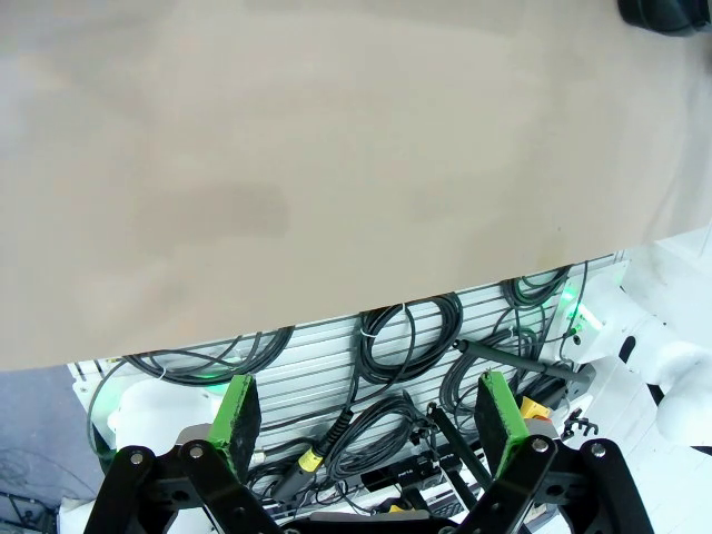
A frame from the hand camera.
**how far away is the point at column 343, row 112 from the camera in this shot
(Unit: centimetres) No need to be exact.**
about 26 cm

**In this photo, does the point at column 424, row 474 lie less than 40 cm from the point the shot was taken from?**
nope

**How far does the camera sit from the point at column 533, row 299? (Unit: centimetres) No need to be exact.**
about 67 cm

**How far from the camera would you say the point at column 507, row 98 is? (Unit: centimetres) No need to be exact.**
about 30 cm

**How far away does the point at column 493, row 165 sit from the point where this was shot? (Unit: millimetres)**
about 328 mm

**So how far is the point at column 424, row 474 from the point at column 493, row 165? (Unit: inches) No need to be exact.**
about 27 in

